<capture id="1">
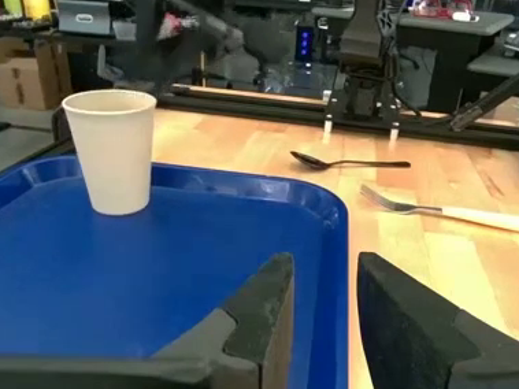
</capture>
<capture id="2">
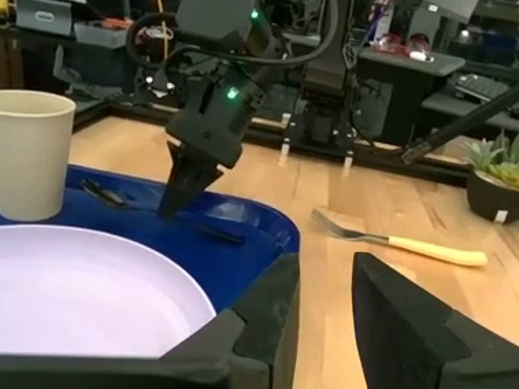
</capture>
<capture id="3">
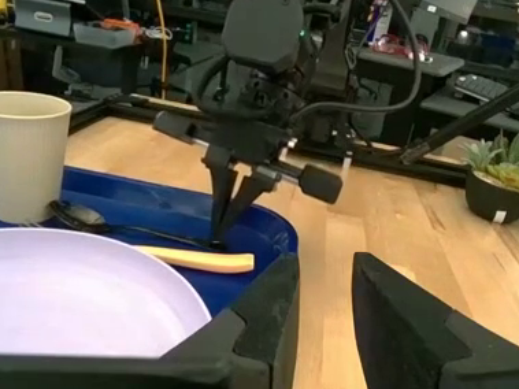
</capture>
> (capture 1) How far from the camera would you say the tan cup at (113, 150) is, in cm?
42.3
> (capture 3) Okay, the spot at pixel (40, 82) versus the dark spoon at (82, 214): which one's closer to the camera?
dark spoon at (82, 214)
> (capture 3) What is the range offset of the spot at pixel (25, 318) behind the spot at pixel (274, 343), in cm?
25.8
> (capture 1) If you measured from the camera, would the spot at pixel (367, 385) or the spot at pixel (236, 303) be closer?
spot at pixel (236, 303)
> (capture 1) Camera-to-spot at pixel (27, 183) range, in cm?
49.6
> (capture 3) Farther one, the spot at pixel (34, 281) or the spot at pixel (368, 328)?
spot at pixel (34, 281)
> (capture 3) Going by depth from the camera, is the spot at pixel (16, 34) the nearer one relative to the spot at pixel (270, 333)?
Nope
